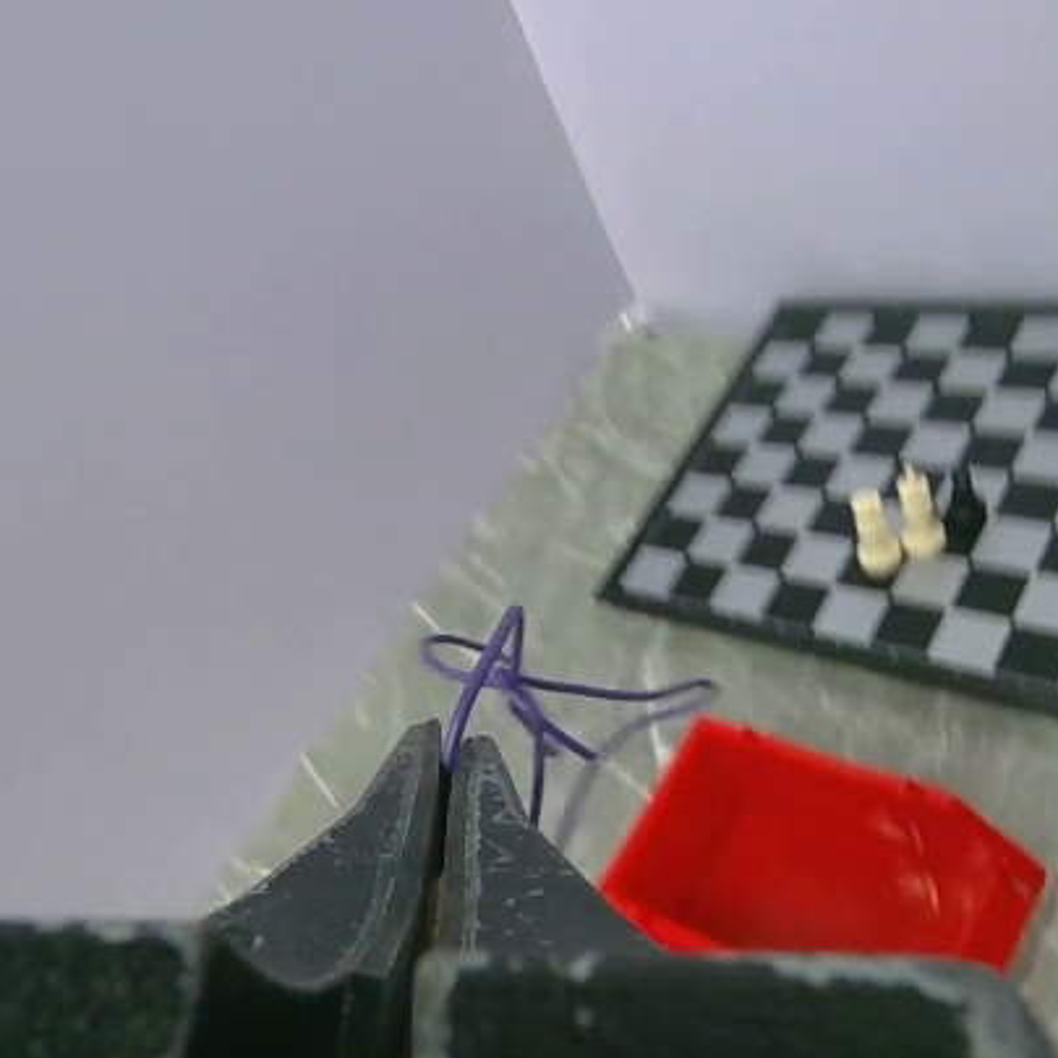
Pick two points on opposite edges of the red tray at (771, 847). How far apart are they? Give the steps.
Real span ≈ 18.6 cm
Edge pixels: (641, 818), (1023, 934)
Apparent span = √((1023 − 641)² + (934 − 818)²) = 399 px
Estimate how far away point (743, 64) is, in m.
0.69
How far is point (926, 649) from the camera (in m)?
0.59
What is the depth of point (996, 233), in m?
0.69
